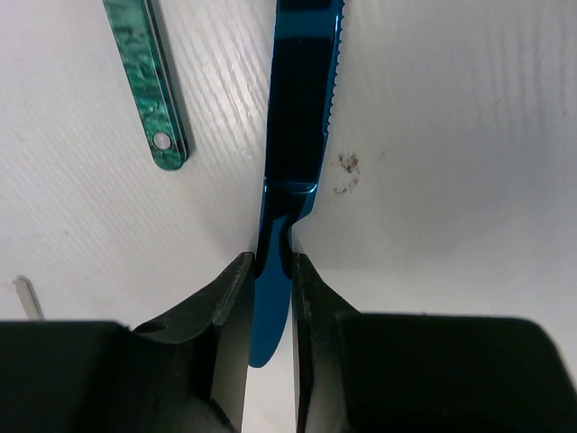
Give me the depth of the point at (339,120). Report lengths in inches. 4.6in
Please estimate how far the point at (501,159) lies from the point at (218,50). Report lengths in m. 0.098m
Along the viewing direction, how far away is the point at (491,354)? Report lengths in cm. 3.2cm
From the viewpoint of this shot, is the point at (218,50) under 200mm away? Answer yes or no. yes
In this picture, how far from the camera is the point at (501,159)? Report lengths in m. 0.115m
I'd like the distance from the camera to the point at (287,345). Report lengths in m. 0.182m
